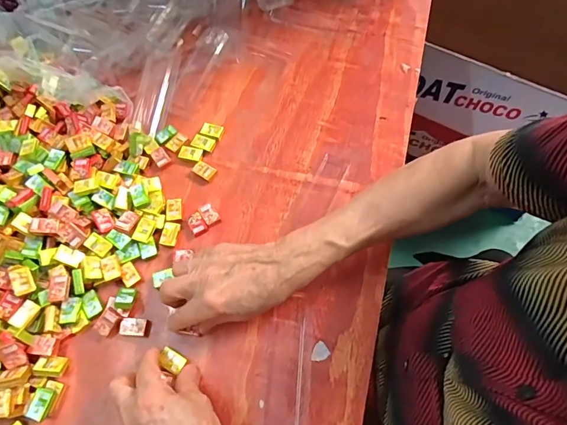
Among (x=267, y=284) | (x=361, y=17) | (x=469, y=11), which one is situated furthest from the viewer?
(x=469, y=11)

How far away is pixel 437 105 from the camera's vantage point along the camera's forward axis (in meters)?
0.991

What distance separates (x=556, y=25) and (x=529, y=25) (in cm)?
5.8

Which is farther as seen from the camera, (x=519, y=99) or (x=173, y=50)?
(x=519, y=99)

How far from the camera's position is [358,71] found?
534 mm

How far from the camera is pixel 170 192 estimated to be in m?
0.469

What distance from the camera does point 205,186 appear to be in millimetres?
465

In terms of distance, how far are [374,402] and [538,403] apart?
0.196 metres

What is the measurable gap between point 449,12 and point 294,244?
0.997 metres

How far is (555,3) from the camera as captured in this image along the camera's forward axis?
3.245 ft

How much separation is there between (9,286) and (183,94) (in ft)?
0.959

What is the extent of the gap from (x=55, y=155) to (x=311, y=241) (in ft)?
1.015

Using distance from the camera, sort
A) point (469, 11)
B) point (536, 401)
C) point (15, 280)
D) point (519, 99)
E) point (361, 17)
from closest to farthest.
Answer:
point (536, 401) → point (15, 280) → point (361, 17) → point (519, 99) → point (469, 11)

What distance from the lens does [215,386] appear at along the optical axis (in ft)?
1.237

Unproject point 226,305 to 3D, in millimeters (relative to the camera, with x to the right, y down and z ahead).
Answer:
(-49, 79, 341)

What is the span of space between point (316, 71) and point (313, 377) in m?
0.378

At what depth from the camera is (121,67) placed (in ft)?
1.721

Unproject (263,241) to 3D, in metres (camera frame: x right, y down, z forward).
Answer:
(-0.021, 0.031, 0.433)

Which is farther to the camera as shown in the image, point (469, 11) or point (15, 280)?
point (469, 11)

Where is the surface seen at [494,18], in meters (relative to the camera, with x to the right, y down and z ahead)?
(0.553, -0.509, 1.054)

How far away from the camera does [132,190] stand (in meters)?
0.436

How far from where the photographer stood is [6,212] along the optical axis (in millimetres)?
416

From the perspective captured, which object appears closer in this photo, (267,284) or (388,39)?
(267,284)
